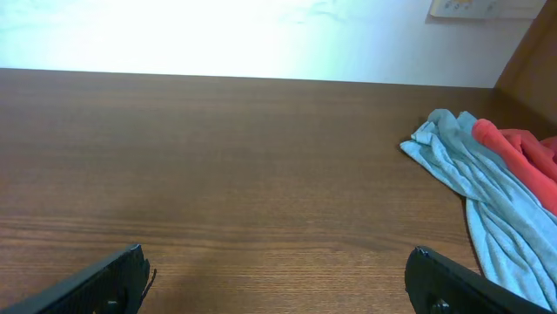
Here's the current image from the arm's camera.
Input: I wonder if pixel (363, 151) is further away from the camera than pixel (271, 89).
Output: No
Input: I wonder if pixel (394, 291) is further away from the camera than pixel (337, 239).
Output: No
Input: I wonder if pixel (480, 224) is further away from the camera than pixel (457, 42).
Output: No
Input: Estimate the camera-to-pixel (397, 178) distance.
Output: 37.1 cm
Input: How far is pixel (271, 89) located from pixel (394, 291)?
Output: 41.9 cm
